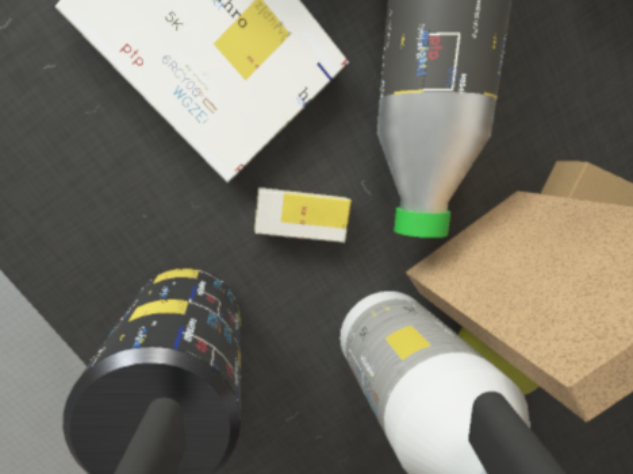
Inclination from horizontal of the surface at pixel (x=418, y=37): 46°
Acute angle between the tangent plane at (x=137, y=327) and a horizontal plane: 90°
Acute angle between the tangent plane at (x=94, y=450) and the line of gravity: 90°
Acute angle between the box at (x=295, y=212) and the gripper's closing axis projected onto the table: 8°
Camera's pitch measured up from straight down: 15°
